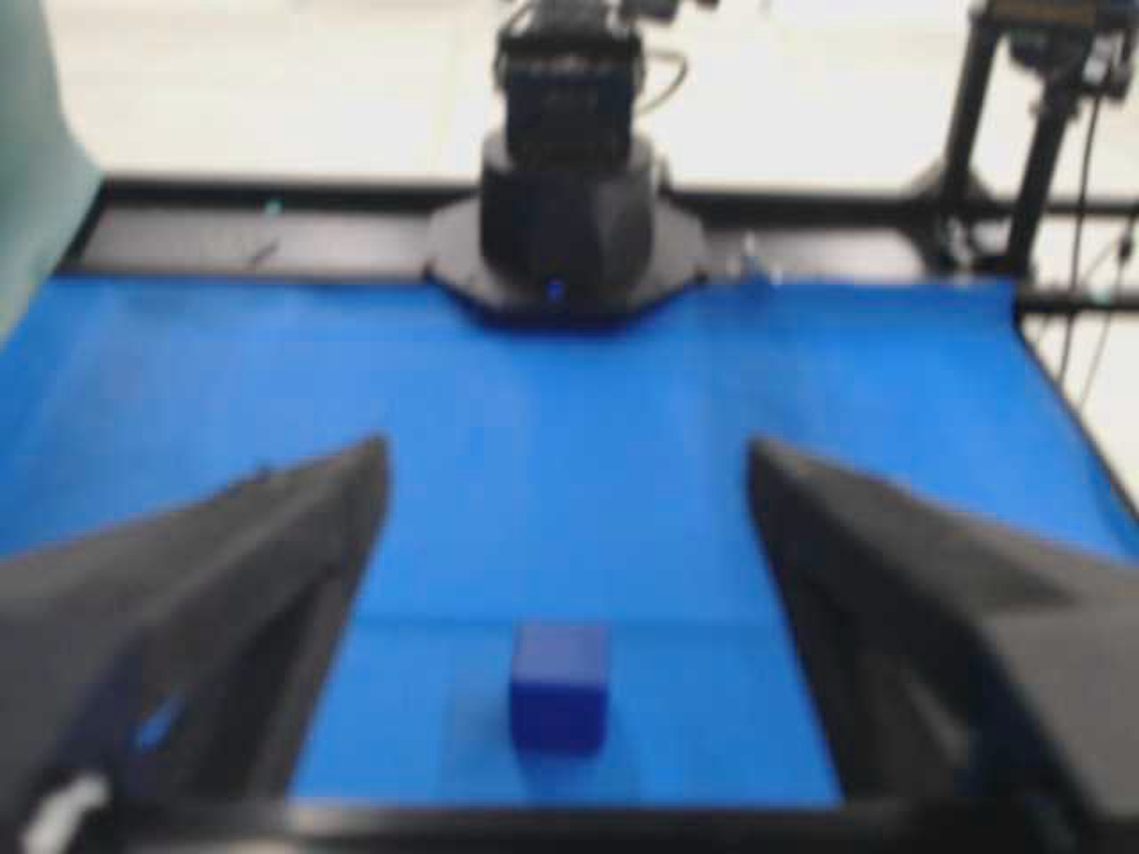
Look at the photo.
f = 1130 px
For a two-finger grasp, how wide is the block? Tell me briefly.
37 millimeters

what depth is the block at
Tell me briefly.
445 millimeters from the camera.

